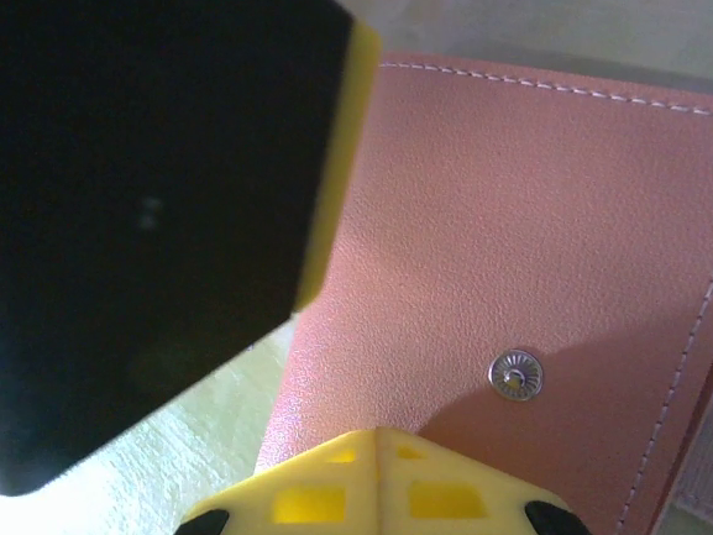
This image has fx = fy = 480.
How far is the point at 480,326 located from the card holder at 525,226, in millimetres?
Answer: 20 mm.
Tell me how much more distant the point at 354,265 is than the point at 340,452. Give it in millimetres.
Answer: 21 mm.
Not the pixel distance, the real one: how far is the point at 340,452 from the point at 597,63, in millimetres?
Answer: 88 mm.
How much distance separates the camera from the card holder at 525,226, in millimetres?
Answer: 86 mm.
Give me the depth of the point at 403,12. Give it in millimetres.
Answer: 114 mm.
